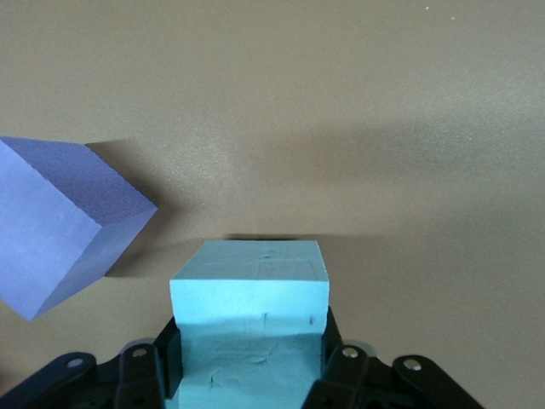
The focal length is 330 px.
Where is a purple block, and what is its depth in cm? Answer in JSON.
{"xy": [72, 215], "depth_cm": 14.4}
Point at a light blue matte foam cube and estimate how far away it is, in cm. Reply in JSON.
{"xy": [250, 300], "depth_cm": 12.5}
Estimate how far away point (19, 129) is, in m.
0.199
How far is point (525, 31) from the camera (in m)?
0.174
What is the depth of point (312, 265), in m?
0.141
